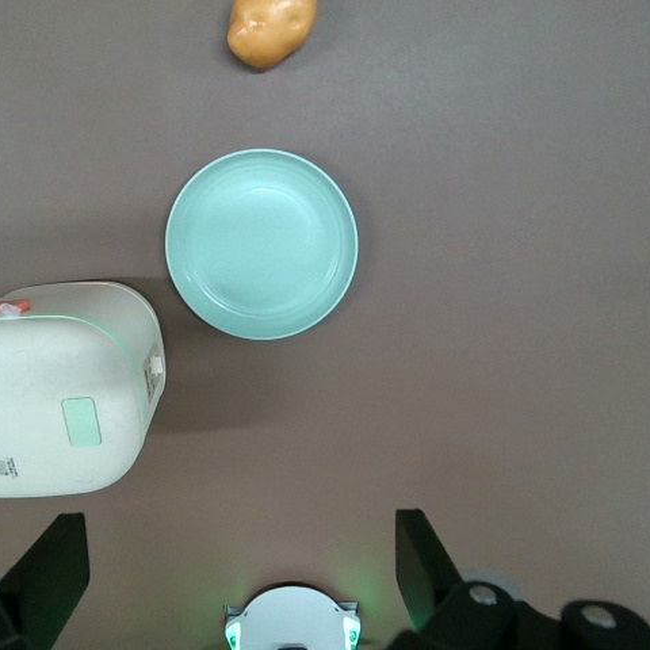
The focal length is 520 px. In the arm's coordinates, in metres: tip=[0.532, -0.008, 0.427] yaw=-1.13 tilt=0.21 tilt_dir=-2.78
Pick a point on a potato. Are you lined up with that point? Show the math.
Potato: at (266, 27)
Spot straight below the gripper: (277, 243)
Error right in the picture ≈ -0.005 m
Error up in the picture ≈ 0.199 m
Picture right, in the arm's axes = (cos(yaw), sin(yaw)) = (cos(-1.13), sin(-1.13)) = (0.427, -0.904)
Picture up, in the arm's axes = (-sin(yaw), cos(yaw)) = (0.904, 0.427)
Move = error right × picture right + error up × picture up = -0.005 × (0.427, -0.904) + 0.199 × (0.904, 0.427) = (0.178, 0.089) m
Target = tip + move = (0.532, -0.008) + (0.178, 0.089) = (0.710, 0.081) m
Length of the move = √(0.178² + 0.089²) = 0.199 m
Lined up (within 0.02 m)? 0.199 ≥ 0.02, so no
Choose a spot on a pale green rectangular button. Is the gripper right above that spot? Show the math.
Pale green rectangular button: at (79, 409)
Spot straight below the gripper: (277, 243)
Error right in the picture ≈ -0.160 m
Error up in the picture ≈ -0.100 m
Picture right, in the arm's axes = (cos(yaw), sin(yaw)) = (cos(-1.13), sin(-1.13)) = (0.427, -0.904)
Picture up, in the arm's axes = (-sin(yaw), cos(yaw)) = (0.904, 0.427)
Move = error right × picture right + error up × picture up = -0.160 × (0.427, -0.904) + (-0.100) × (0.904, 0.427) = (-0.159, 0.102) m
Target = tip + move = (0.532, -0.008) + (-0.159, 0.102) = (0.373, 0.094) m
Length of the move = √((-0.159)² + 0.102²) = 0.189 m
Lined up (within 0.02 m)? 0.189 ≥ 0.02, so no
